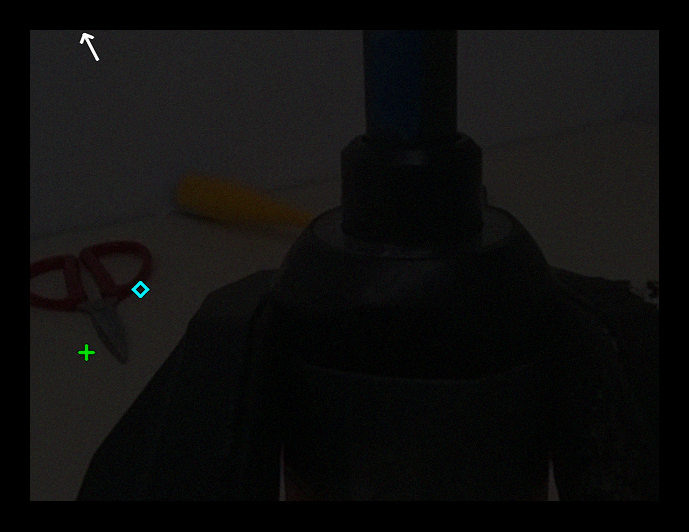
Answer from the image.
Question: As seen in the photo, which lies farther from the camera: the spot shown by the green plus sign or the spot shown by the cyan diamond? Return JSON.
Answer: {"result": "spot shown by the cyan diamond"}

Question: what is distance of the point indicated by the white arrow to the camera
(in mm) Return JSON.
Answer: {"result_mm": 526}

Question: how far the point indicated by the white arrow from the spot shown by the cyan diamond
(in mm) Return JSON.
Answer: {"result_mm": 206}

